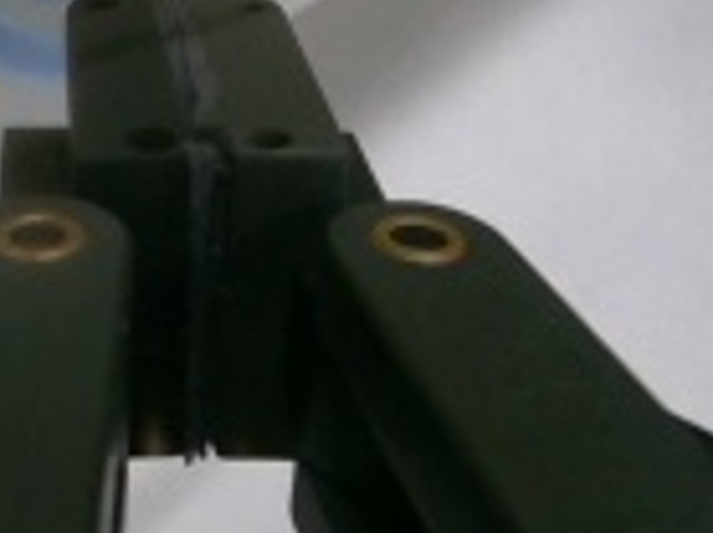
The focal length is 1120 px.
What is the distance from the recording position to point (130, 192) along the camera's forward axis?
93 mm

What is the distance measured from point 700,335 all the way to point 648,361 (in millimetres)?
19

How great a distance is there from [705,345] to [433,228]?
0.238 meters

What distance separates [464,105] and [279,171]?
23.8cm

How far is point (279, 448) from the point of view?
0.335 ft

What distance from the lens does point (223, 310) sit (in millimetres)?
97

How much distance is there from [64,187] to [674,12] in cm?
31.4

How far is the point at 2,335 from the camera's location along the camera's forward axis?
0.070 meters

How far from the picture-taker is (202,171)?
0.093 m

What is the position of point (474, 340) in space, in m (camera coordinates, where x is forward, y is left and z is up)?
(0.076, -0.007, -0.005)

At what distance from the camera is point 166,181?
0.093 meters

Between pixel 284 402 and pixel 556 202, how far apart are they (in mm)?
228

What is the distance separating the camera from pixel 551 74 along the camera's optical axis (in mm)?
344

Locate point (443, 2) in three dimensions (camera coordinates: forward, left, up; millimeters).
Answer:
(346, -25, 80)

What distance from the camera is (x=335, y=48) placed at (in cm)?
32.2

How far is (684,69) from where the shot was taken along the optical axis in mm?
365

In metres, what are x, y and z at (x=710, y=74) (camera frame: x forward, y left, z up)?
(0.366, -0.104, 0.059)

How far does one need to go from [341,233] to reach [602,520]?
0.101 feet
